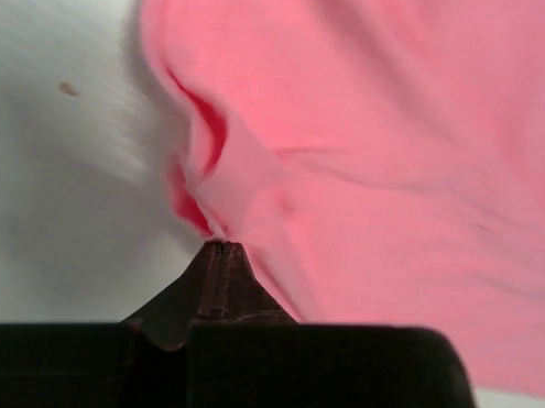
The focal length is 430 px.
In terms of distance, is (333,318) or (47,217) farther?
(333,318)

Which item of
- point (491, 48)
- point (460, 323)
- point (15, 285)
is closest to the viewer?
point (15, 285)

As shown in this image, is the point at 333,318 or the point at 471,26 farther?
the point at 333,318

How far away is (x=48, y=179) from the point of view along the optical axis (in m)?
0.16

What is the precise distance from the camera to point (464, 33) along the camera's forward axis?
0.20m

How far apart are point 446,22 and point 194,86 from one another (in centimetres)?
11.3

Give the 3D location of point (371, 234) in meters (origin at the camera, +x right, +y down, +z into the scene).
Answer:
(0.051, 0.016, 0.228)

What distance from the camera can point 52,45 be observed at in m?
0.14

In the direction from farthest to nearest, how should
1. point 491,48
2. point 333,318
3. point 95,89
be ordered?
1. point 333,318
2. point 491,48
3. point 95,89

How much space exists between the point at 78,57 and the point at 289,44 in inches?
3.21

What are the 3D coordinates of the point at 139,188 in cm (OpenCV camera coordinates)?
(-5.6, -0.6, 17.8)

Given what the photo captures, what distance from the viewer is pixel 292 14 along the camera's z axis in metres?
0.17

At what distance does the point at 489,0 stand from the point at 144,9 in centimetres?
14.7

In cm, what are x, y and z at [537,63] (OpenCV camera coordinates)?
(12.6, -6.7, 21.4)

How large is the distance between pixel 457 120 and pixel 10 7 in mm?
191

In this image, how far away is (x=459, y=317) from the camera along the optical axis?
276 millimetres

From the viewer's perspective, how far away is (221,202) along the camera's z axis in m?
0.19

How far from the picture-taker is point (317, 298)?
0.23m

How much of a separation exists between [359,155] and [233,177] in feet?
0.20

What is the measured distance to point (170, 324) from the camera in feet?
0.25

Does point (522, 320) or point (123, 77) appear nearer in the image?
point (123, 77)

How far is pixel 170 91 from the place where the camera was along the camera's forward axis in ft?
0.54

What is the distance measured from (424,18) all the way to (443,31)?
1.2 centimetres
